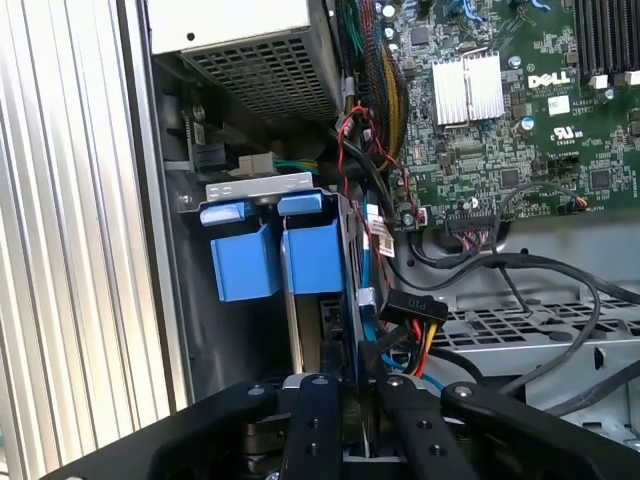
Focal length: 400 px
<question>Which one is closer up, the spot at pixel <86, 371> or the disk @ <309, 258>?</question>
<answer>The disk @ <309, 258>, I think.</answer>
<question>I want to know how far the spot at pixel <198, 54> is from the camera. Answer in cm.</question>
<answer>Roughly 15.3 cm from the viewpoint.</answer>
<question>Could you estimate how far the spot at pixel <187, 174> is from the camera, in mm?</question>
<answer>Approximately 174 mm.</answer>
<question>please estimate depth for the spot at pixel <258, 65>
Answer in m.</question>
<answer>Its depth is about 0.171 m.</answer>
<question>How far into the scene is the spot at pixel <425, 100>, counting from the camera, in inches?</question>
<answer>It's about 11.0 in away.</answer>
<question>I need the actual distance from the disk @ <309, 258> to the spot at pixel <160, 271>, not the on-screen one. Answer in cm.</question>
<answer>About 5.8 cm, straight-line.</answer>
